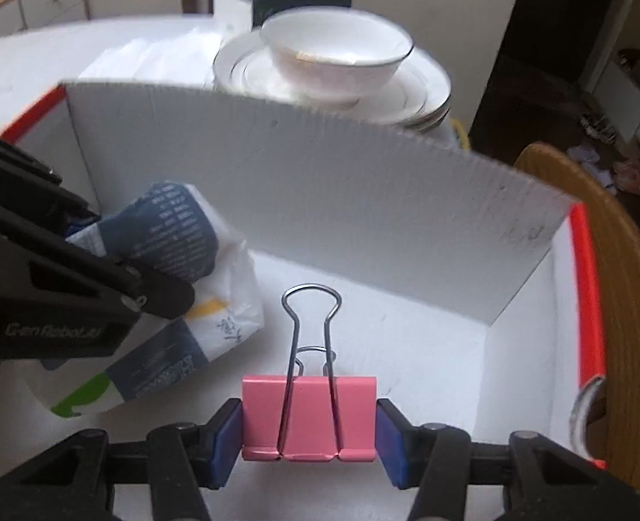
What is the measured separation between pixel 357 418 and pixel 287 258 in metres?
0.14

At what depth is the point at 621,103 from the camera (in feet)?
6.50

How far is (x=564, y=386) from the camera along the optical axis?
0.12 m

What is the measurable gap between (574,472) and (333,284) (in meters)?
0.19

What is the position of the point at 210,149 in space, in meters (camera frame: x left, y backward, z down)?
(0.056, -0.210, -0.059)

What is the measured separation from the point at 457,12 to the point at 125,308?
1.23 m

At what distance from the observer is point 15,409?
180 millimetres

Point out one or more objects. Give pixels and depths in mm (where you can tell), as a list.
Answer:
- pink binder clip (309, 421): 134 mm
- bowl (337, 59)

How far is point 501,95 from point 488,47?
1.15 m

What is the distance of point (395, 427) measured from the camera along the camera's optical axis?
105mm

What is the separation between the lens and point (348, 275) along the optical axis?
0.828ft

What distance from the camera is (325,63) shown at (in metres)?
0.26

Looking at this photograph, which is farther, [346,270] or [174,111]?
[346,270]

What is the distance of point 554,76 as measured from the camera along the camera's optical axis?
2.44 metres

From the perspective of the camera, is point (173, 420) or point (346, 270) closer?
point (173, 420)

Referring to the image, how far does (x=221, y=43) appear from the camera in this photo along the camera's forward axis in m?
0.45

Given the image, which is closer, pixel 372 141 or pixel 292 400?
pixel 292 400

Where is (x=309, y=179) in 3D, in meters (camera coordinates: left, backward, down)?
(0.005, -0.208, -0.041)
